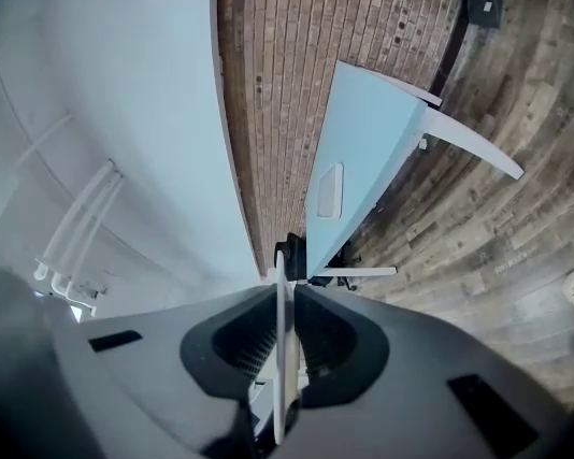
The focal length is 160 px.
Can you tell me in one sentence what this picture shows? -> A sideways view of a room with a brick wall, a wood-look floor and a pale table with white legs, with the gripper's dark and grey fingers in the foreground.
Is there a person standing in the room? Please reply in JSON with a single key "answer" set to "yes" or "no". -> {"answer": "no"}
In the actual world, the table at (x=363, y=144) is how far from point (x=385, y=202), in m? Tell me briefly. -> Close to 1.281 m.
